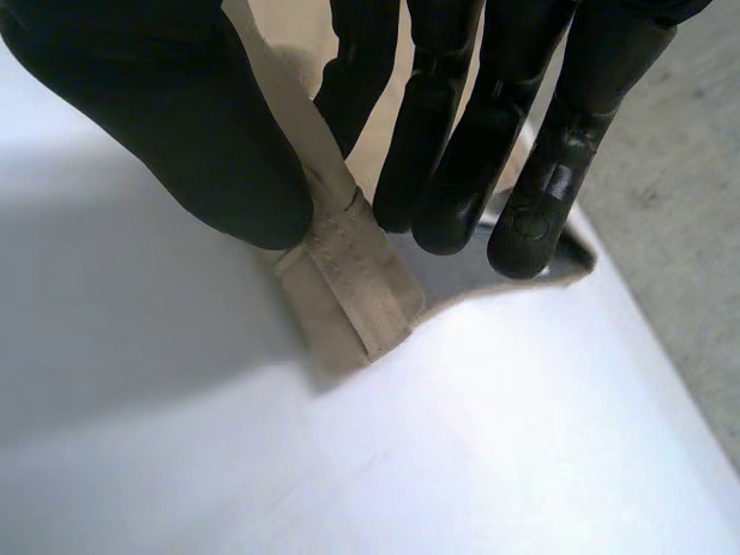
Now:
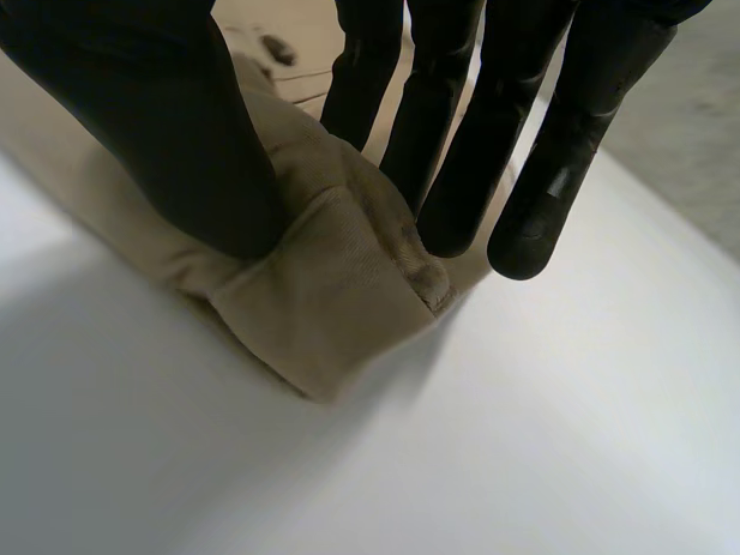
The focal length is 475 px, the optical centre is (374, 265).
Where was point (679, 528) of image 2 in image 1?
out of view
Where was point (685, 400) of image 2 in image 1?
out of view
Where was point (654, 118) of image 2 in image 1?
[723, 329]
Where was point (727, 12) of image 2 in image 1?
out of view
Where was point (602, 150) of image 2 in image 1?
[656, 338]
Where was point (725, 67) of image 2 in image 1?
out of view
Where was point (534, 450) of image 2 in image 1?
out of view
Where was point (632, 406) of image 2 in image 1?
out of view
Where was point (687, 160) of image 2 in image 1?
out of view
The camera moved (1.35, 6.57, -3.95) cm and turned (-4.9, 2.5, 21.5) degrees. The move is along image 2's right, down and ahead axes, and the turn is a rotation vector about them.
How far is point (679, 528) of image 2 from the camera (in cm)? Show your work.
Same point in image 1: out of view, so can't triangulate
Depth by eye: about 23.6 cm
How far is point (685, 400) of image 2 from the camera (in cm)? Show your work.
Same point in image 1: out of view, so can't triangulate
Depth by eye: about 29.5 cm
